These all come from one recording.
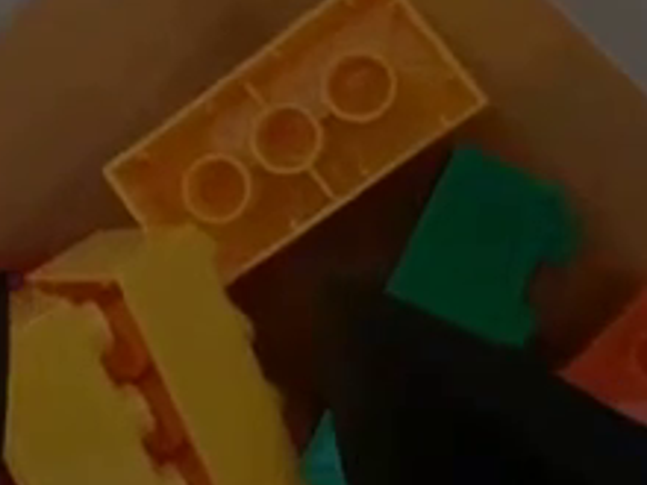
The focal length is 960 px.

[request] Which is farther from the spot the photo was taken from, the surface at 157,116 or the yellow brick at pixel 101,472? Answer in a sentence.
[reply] That's the surface at 157,116.
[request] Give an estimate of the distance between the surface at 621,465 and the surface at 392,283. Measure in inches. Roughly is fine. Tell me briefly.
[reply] Around 4 inches, point to point.
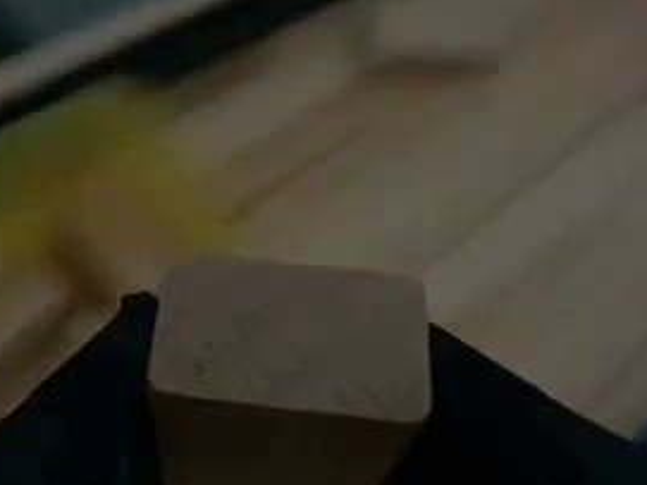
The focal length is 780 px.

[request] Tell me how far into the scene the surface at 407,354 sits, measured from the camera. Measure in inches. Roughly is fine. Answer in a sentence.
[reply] The depth is 3 inches.
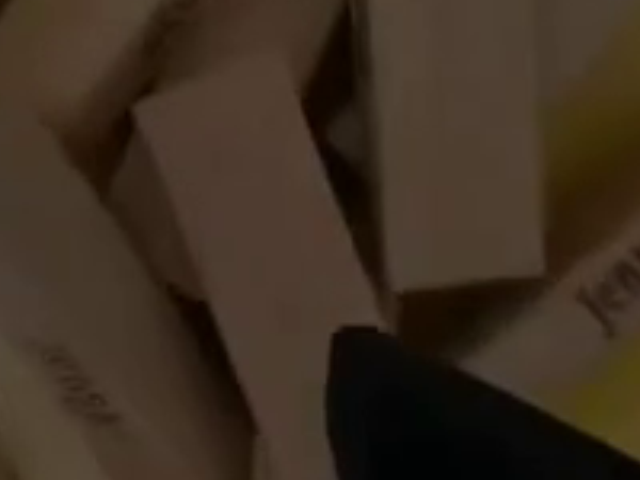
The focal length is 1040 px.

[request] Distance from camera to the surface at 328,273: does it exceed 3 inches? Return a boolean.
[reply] True
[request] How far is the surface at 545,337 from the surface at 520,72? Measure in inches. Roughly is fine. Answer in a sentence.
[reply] That's roughly 2 inches.
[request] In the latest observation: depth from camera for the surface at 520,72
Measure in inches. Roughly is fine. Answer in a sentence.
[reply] That's 7 inches.
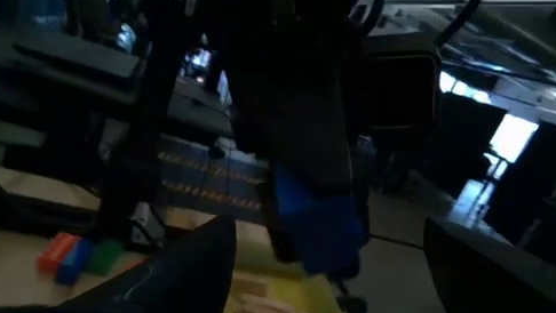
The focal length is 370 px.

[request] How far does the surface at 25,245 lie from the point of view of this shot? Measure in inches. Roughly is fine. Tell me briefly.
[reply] Looks like 22 inches.
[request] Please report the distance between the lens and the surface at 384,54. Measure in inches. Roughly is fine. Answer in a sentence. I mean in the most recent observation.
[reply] The depth is 8 inches.
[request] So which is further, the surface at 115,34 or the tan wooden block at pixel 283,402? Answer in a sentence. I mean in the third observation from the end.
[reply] The more distant is the surface at 115,34.
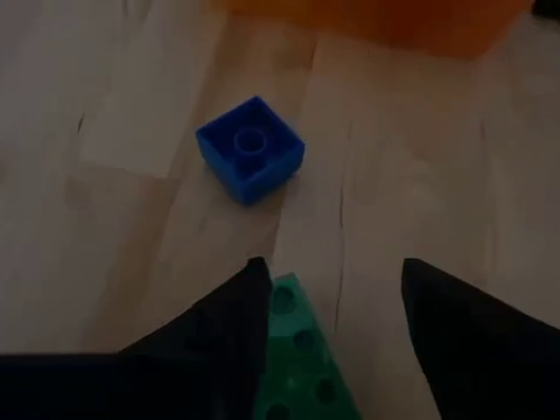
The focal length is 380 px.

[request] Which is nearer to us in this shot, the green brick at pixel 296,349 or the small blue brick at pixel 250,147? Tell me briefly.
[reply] the green brick
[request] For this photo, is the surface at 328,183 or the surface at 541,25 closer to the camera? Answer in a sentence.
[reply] I'd say the surface at 328,183.
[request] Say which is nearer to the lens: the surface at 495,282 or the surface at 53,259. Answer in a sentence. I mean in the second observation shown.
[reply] I'd say the surface at 53,259.
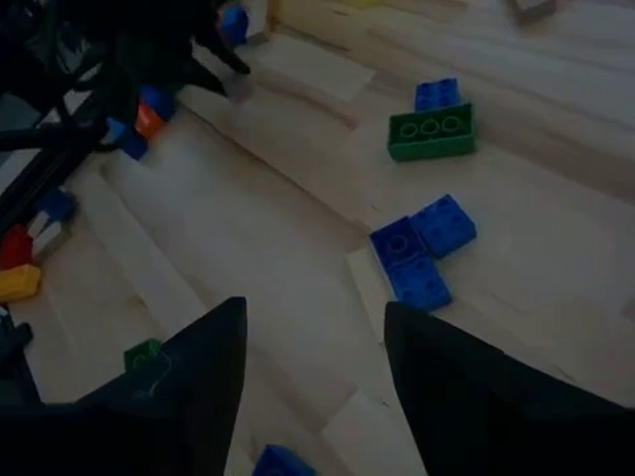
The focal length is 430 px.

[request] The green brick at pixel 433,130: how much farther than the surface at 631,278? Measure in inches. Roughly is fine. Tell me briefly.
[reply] Roughly 3 inches farther from the camera.
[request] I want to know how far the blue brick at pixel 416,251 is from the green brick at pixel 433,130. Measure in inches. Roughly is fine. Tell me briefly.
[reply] Just about 4 inches.
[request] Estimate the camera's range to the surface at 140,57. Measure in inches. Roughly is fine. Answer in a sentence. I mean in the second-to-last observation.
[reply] Its depth is about 8 inches.
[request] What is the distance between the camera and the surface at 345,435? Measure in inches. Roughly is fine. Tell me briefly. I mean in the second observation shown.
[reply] Looks like 3 inches.
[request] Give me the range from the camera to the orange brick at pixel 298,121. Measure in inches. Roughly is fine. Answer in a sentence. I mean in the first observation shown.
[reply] It's about 7 inches away.
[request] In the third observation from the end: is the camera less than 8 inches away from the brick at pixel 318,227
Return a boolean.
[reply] True
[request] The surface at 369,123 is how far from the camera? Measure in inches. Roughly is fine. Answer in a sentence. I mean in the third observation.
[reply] The depth is 7 inches.
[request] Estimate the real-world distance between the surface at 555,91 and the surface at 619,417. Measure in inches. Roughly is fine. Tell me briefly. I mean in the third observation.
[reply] roughly 3 inches
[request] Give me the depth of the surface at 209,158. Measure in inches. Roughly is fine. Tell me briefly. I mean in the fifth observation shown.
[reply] 6 inches or so.
